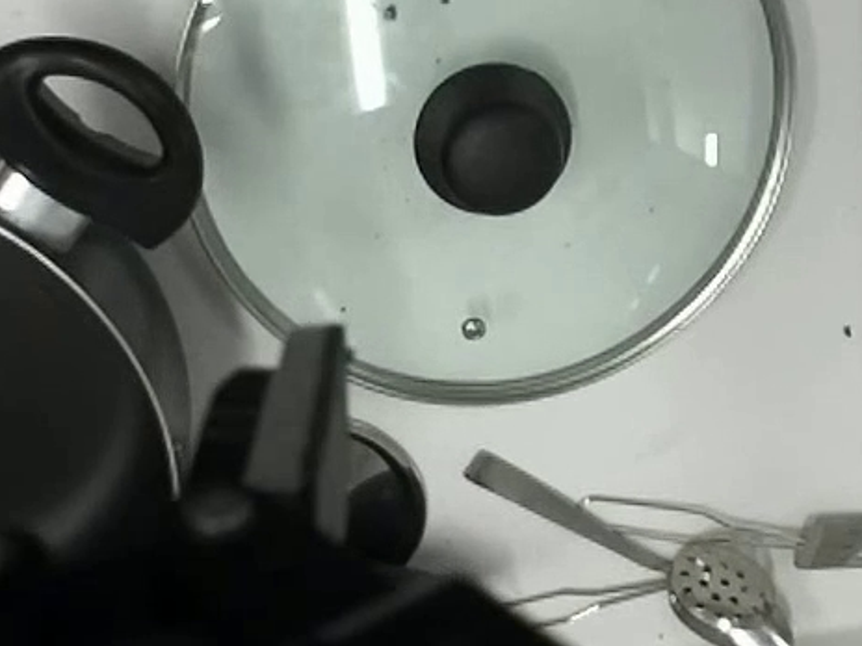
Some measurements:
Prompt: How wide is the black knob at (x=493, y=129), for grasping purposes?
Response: Around 6.0 cm.

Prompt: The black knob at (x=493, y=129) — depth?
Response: Around 52.4 cm.

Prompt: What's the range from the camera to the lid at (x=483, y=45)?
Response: Around 53.9 cm.

